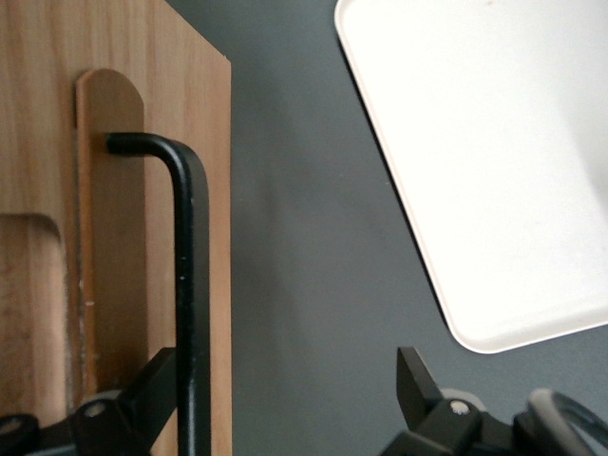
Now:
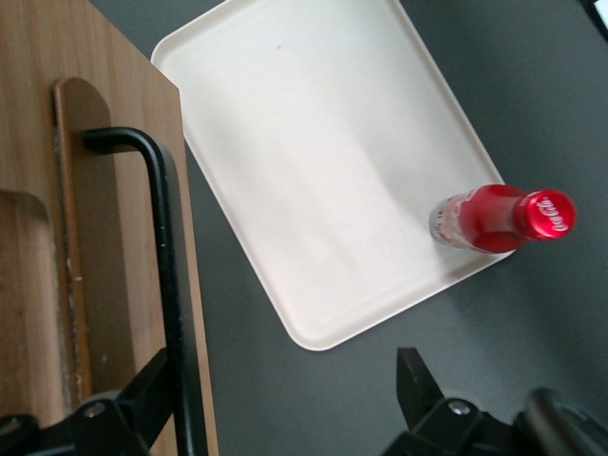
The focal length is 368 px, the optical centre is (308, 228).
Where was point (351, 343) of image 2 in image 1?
[517, 351]
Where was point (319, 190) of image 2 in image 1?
[510, 180]
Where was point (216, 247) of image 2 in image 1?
[379, 228]
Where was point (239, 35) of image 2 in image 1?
out of view
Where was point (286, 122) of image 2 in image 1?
[482, 96]
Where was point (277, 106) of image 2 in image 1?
[475, 77]
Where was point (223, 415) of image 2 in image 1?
[362, 400]
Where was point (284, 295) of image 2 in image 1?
[449, 290]
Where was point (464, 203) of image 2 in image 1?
out of view
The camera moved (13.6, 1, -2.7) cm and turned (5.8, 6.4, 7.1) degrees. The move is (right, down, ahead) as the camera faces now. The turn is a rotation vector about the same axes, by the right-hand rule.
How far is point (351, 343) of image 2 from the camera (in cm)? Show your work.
In image 1: (517, 351)
Lens distortion: small
With the camera's turn undone = (517, 351) rotated by (-5.8, -6.4, -7.1) degrees = (487, 361)
Shift in x = 487 − 351 = 136 px
Pixels from centre = 487 − 308 = 179 px
Depth = (focal length × move right − pixels from centre × move ahead) / shift = (368 × 13.6 − 179 × (-2.7)) / 136 = (5004.8 − (-483.3)) / 136 = 5488.1 / 136 = 40.4 cm
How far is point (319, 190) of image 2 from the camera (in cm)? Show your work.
In image 1: (510, 180)
Lens distortion: small
With the camera's turn undone = (510, 180) rotated by (-5.8, -6.4, -7.1) degrees = (453, 198)
Shift in x = 453 − 319 = 134 px
Pixels from centre = 453 − 308 = 145 px
Depth = (focal length × move right − pixels from centre × move ahead) / shift = (368 × 13.6 − 145 × (-2.7)) / 134 = (5004.8 − (-391.5)) / 134 = 5396.3 / 134 = 40.3 cm
